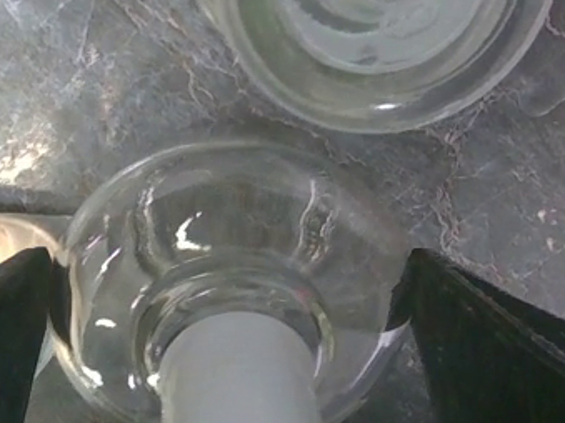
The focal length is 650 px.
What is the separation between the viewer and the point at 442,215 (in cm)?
19.0

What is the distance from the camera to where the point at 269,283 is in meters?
0.126

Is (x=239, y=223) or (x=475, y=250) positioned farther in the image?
(x=475, y=250)

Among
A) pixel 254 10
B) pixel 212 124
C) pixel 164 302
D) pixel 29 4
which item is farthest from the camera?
pixel 212 124

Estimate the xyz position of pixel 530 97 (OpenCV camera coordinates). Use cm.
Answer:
(6.6, -3.1, 17.6)

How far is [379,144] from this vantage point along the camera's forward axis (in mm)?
177

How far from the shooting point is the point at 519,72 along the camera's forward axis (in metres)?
0.173

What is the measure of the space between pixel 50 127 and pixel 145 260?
2.33 inches

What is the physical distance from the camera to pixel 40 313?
13.9 centimetres

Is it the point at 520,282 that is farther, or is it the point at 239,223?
the point at 520,282

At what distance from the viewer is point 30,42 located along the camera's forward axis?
15.3 cm

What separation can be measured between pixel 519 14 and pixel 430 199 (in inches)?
4.50

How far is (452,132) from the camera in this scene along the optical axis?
0.178 metres

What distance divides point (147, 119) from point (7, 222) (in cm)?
4.5

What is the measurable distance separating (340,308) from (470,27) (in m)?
0.074

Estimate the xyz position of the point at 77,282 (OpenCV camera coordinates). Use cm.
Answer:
(-4.2, 1.5, 13.3)

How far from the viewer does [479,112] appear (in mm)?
176

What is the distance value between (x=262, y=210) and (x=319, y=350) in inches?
1.21

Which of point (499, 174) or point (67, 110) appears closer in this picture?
point (67, 110)

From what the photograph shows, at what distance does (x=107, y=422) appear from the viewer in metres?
0.211

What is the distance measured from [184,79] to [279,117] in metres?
0.027

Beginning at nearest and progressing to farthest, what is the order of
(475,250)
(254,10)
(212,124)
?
1. (254,10)
2. (212,124)
3. (475,250)

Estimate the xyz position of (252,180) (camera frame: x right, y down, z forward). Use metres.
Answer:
(-0.006, -0.006, 0.130)
